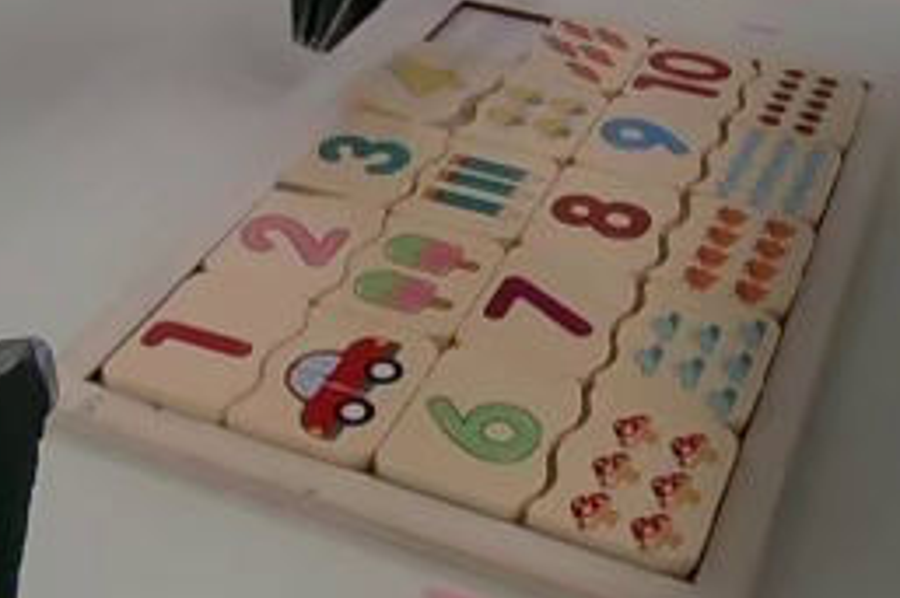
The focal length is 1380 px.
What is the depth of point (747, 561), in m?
0.22
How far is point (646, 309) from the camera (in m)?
0.27
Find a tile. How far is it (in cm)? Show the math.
Position in the image: (474, 438)
Opposite edges: (409, 407), (552, 455)
Size in pixels = √((552 - 409)² + (455 - 407)²) = 151 px
Real size ≈ 2.6 cm
Depth = focal length · real size / size in pixels = 1380 · 2.6 / 151 = 23.8 cm
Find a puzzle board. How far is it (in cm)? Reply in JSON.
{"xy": [506, 326], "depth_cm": 26.4}
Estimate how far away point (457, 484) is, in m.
0.23
